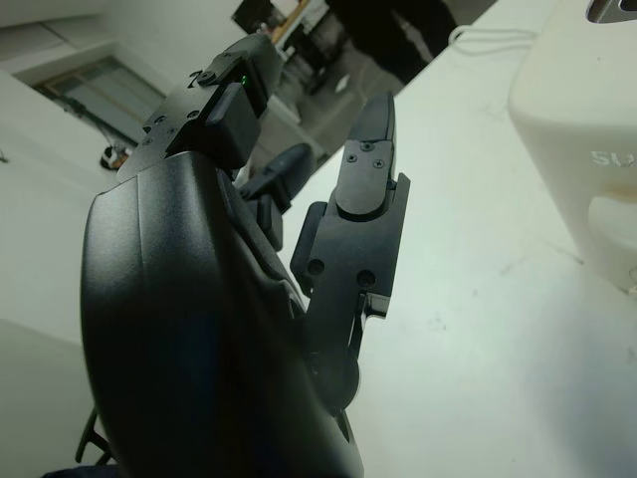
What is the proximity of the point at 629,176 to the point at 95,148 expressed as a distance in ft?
9.720

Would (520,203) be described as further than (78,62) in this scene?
No

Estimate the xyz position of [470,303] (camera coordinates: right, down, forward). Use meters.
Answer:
(0.127, 0.057, 0.234)

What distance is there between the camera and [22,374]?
3.887ft

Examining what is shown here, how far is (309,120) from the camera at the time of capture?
266.8 centimetres

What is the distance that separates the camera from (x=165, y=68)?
3356 millimetres

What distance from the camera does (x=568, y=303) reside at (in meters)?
0.192

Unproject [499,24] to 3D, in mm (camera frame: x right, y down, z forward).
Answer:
(246, -270, 381)

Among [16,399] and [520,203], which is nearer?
[520,203]

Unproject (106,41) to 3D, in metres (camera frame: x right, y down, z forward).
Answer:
(-2.205, -2.052, 3.153)

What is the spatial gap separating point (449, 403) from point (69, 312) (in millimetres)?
1993

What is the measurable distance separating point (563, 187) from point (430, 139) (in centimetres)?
25.7

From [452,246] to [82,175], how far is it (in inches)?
103.18

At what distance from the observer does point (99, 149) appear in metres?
2.364

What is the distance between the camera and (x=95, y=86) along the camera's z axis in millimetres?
2957

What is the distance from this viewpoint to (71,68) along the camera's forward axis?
2835mm

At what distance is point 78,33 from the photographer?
9.669ft

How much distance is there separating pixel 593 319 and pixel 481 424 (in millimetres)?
97

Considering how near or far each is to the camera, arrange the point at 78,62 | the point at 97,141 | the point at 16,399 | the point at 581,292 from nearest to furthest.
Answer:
the point at 581,292
the point at 16,399
the point at 97,141
the point at 78,62

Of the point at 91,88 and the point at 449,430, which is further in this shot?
the point at 91,88

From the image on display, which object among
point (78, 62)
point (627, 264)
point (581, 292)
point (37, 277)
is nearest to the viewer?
point (627, 264)

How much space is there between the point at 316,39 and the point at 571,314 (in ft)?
11.110

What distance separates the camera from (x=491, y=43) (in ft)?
1.222
